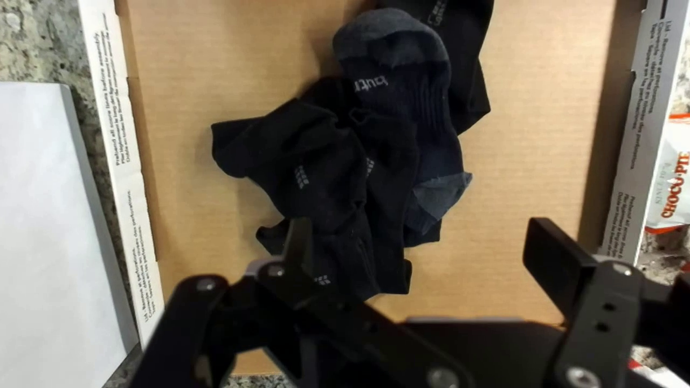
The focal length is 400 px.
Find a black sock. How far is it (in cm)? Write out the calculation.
Position in the image: (298, 155)
Edges: (286, 216), (363, 151)
Apparent span = √((363 - 286)² + (216 - 151)²) = 101 px
True span ≈ 7.2 cm
Depth = focal length · true span / apparent span = 400 · 7.2 / 101 = 28.5 cm
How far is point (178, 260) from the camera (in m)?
0.34
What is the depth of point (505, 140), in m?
0.32
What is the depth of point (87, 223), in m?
0.30
